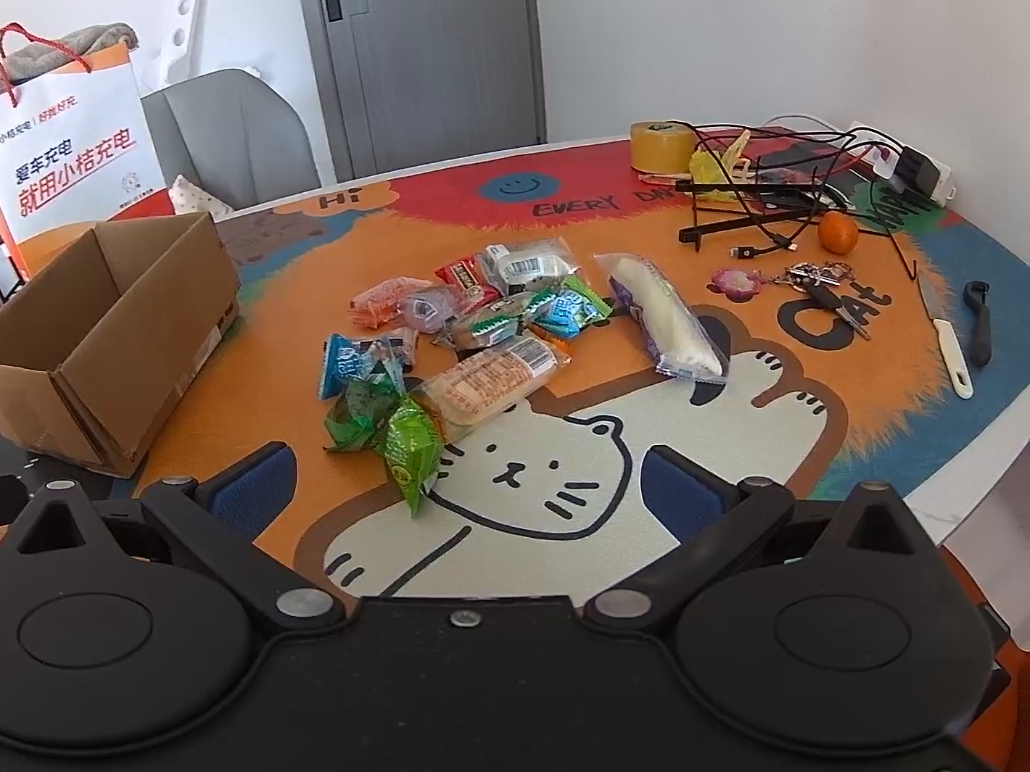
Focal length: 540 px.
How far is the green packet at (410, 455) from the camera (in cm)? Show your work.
Actual span ~ 3.3 cm
Edges: (387, 468), (442, 439)
Apparent span = sqrt((442 - 387)**2 + (468 - 439)**2) = 62 px
Depth = focal length * actual span / apparent span = 540 * 3.3 / 62 = 28.7 cm
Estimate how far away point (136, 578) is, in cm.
5.3
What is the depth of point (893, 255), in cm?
41.7
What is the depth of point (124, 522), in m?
0.07
